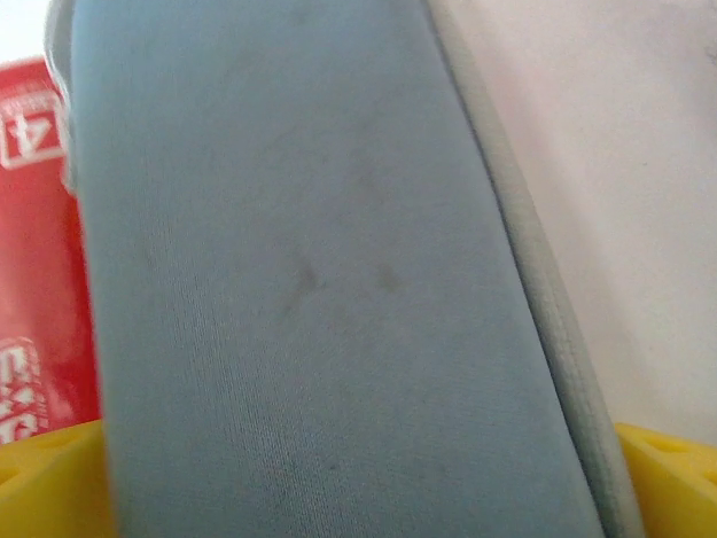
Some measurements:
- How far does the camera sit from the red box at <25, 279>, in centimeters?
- 11.2cm
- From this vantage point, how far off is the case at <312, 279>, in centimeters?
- 8.5cm
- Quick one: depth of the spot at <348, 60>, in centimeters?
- 10.0cm
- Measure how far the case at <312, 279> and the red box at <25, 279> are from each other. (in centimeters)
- 7.9cm
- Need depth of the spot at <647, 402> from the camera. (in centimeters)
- 9.6cm
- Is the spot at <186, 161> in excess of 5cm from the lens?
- Yes
